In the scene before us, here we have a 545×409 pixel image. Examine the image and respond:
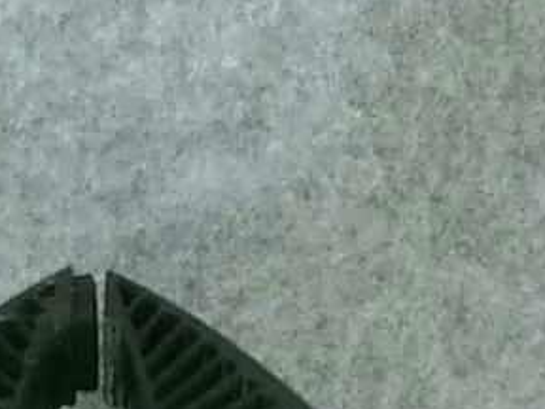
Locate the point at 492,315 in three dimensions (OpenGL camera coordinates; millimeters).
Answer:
(37, -19, -153)

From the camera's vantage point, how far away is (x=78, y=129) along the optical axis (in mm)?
133

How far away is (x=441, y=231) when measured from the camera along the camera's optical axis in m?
0.150

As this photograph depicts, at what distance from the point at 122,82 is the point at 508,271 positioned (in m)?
0.073

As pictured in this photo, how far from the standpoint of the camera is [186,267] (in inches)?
5.35

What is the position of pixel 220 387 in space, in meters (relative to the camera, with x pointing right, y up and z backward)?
(-0.006, -0.022, -0.105)

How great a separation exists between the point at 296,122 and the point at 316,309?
31 mm

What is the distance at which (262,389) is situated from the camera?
10.5 cm

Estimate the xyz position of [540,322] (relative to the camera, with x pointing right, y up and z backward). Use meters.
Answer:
(0.045, -0.020, -0.156)

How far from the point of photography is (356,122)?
5.74 inches

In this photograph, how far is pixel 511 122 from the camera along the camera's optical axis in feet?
0.508

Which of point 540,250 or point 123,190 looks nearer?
point 123,190

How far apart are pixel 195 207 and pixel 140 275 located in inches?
0.55

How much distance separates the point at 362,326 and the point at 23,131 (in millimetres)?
64

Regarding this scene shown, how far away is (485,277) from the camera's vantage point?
0.502ft

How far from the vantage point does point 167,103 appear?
13.7cm

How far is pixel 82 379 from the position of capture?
4.62 inches

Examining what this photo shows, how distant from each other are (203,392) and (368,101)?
0.203 feet

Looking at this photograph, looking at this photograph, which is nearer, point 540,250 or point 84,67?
point 84,67
